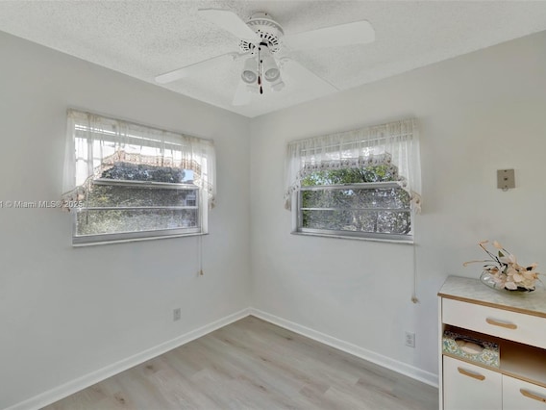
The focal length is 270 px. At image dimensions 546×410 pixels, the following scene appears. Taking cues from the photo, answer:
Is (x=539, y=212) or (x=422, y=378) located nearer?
(x=539, y=212)

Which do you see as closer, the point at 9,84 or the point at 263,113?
the point at 9,84

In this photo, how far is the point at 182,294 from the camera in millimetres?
2726

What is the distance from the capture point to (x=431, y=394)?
2.02 m

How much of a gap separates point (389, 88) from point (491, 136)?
0.87m

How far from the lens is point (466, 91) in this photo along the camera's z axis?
204 centimetres

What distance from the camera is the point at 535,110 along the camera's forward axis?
1.82 m

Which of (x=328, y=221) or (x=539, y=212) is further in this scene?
(x=328, y=221)

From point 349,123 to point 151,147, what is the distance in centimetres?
187

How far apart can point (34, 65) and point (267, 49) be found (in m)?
1.66

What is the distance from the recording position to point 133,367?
2.32m

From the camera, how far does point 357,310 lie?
2553 millimetres

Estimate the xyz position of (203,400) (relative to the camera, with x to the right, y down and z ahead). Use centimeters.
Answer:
(-51, 142, 195)

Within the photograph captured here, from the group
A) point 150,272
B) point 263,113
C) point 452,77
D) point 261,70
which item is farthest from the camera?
point 263,113

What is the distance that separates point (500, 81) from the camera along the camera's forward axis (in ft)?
6.32

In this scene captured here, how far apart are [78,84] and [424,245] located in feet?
9.85

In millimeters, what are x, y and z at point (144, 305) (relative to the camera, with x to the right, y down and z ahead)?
(-1173, 916, 2441)

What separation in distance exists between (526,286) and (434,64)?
1691mm

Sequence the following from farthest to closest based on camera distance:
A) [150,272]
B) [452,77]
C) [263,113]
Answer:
[263,113] → [150,272] → [452,77]

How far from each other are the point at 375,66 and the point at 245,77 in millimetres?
1245

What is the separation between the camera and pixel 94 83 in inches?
84.3

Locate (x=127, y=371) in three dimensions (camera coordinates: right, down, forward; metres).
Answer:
(-1.23, 1.41, 2.25)

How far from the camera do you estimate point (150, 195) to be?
2.56m
